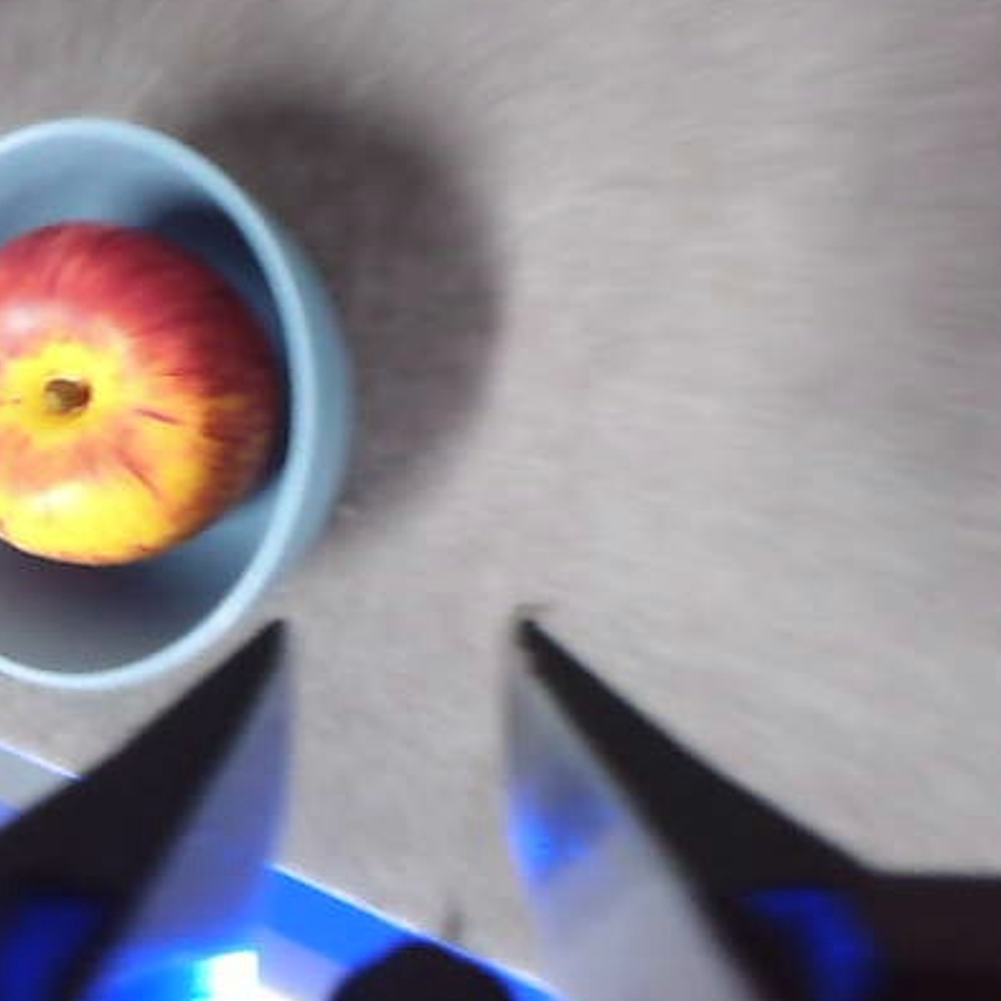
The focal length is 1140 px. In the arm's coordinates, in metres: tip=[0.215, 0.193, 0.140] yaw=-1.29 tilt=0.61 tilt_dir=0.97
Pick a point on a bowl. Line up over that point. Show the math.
Bowl: at (72, 626)
Going straight down, the gripper lands at: (640, 593)
Gap right in the image ≈ -0.124 m
Gap up in the image ≈ -0.010 m
Image right, in the arm's axes = (cos(yaw), sin(yaw)) = (cos(-1.29), sin(-1.29)) = (0.277, -0.961)
Image up, in the arm's axes = (-sin(yaw), cos(yaw)) = (0.961, 0.277)
Move = gap right * image right + gap up * image up = -0.124 * (0.277, -0.961) + (-0.010) * (0.961, 0.277) = (-0.044, 0.116) m
New position = tip + move = (0.215, 0.193) + (-0.044, 0.116) = (0.171, 0.309) m
Length of the move = sqrt((-0.044)^2 + 0.116^2) = 0.124 m
Lined up already (within 0.02 m)? 0.124 >= 0.02, so no
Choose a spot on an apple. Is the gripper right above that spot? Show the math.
Apple: at (100, 377)
Going straight down, the gripper lands at: (640, 593)
Gap right in the image ≈ -0.098 m
Gap up in the image ≈ 0.044 m
Image right, in the arm's axes = (cos(yaw), sin(yaw)) = (cos(-1.29), sin(-1.29)) = (0.277, -0.961)
Image up, in the arm's axes = (-sin(yaw), cos(yaw)) = (0.961, 0.277)
Move = gap right * image right + gap up * image up = -0.098 * (0.277, -0.961) + 0.044 * (0.961, 0.277) = (0.015, 0.106) m
New position = tip + move = (0.215, 0.193) + (0.015, 0.106) = (0.230, 0.299) m
Length of the move = sqrt(0.015^2 + 0.106^2) = 0.107 m
Lined up (within 0.02 m)? 0.107 >= 0.02, so no
